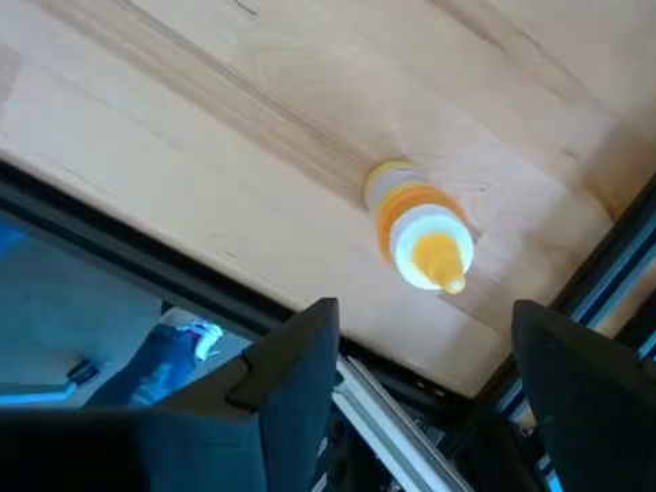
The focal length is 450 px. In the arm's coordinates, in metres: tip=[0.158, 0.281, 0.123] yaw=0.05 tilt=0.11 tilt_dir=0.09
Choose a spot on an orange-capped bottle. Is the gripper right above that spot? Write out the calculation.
Orange-capped bottle: at (416, 239)
Spot straight below the gripper: (406, 253)
Offset right in the picture ≈ 0.003 m
Offset up in the picture ≈ 0.004 m
Picture right, in the arm's axes = (cos(yaw), sin(yaw)) = (cos(0.05), sin(0.05)) = (0.999, 0.050)
Picture up, in the arm's axes = (-sin(yaw), cos(yaw)) = (-0.050, 0.999)
Move = offset right × picture right + offset up × picture up = 0.003 × (0.999, 0.050) + 0.004 × (-0.050, 0.999) = (0.003, 0.004) m
Target = tip + move = (0.158, 0.281) + (0.003, 0.004) = (0.161, 0.285) m
Distance to move = √(0.003² + 0.004²) = 0.005 m
Lined up (within 0.02 m)? 0.005 < 0.02, so yes
